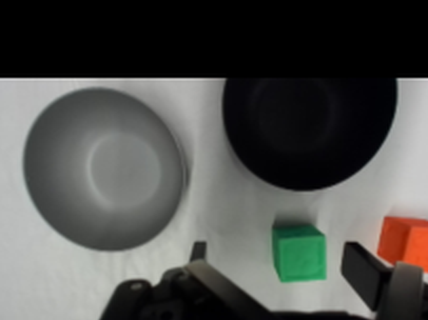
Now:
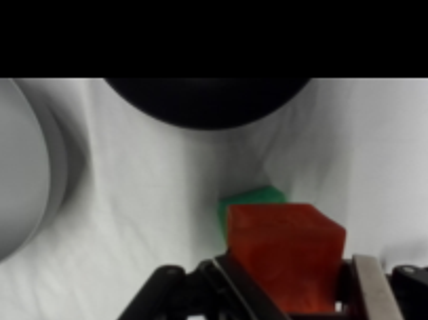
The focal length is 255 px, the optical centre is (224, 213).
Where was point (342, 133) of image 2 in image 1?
[364, 197]
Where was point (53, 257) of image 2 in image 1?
[145, 246]
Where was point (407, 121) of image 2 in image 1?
[409, 197]
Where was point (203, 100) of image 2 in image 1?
[278, 161]
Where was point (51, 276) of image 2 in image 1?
[140, 260]
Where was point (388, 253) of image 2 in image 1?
hidden
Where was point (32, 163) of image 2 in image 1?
[148, 179]
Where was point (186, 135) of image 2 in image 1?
[259, 180]
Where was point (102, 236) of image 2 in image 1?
[183, 238]
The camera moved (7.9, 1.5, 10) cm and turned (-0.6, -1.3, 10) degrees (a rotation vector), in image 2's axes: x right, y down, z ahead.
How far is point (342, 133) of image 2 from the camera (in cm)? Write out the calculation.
Same point in image 1: (364, 197)
Lens distortion: small
With the camera's turn undone = (364, 197) rotated by (0.6, 1.3, -10) degrees = (367, 169)
Parallax in y = 169 - 133 = 36 px
Pixels from centre = 169 - 213 = -44 px
Depth = (focal length * move down - pixels from centre * move ahead) / parallax = (255 * 1.5 - (-44) * 10) / 36 = (382.5 - (-440)) / 36 = 822.5 / 36 = 22.8 cm
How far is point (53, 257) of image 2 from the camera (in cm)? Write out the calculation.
Same point in image 1: (145, 246)
Lens distortion: small
With the camera's turn undone = (145, 246) rotated by (0.6, 1.3, -10) degrees = (158, 256)
Parallax in x = 158 - 53 = 105 px
Pixels from centre = 158 - 224 = -66 px
Depth = (focal length * move right - pixels from centre * move ahead) / parallax = (255 * 7.9 - (-66) * 10) / 105 = (2014.5 - (-660)) / 105 = 2674.5 / 105 = 25.5 cm
